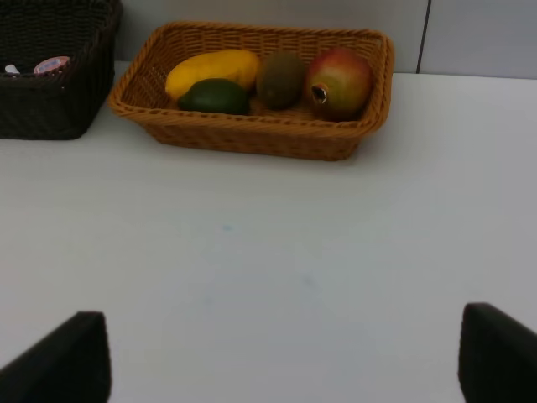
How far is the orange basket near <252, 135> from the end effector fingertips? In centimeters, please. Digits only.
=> 43
